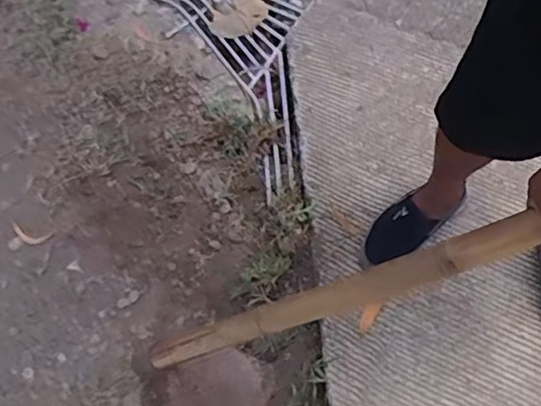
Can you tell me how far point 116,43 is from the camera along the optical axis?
1.540 metres

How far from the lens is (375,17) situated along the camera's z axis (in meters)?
1.422

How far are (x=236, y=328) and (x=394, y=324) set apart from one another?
1.276ft

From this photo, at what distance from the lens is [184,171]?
56.26 inches

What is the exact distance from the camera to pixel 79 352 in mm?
1288

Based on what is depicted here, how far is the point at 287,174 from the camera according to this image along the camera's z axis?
4.463 feet

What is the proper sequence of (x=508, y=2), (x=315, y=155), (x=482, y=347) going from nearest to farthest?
(x=508, y=2)
(x=482, y=347)
(x=315, y=155)

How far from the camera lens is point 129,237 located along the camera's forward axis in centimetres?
137.1

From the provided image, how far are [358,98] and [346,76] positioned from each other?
64 millimetres

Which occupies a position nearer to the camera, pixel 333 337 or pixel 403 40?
pixel 333 337

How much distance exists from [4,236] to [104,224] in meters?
0.190

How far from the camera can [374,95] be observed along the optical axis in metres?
1.339

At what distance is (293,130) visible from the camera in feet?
4.582

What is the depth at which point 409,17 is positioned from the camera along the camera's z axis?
1.403 m

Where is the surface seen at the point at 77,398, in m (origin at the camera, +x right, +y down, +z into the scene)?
(-0.350, 0.370, 1.252)

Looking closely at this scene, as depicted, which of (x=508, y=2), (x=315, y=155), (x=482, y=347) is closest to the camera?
(x=508, y=2)

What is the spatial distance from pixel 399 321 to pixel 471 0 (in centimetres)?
77.0

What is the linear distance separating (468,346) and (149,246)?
0.698 metres

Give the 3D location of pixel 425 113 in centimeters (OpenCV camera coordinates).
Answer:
(34.3, -19.9, 128.9)

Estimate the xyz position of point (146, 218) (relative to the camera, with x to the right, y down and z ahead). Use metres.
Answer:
(-0.249, 0.033, 1.382)

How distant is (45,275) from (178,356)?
511mm

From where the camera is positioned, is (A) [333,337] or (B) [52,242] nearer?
(A) [333,337]

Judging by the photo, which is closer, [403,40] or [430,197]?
[430,197]
